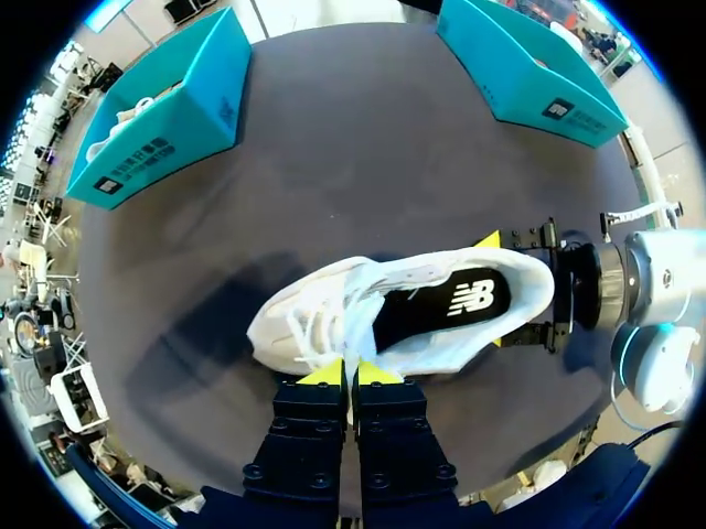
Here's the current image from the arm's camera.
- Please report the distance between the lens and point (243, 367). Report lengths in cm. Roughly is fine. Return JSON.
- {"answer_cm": 26}
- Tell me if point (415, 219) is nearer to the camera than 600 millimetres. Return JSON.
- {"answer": true}
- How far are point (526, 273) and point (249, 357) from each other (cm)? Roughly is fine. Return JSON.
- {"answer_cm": 32}
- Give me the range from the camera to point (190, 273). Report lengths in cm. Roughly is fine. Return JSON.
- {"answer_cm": 27}
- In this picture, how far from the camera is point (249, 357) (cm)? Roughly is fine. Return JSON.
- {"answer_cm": 26}
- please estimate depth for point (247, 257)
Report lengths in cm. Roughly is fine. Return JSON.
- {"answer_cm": 27}
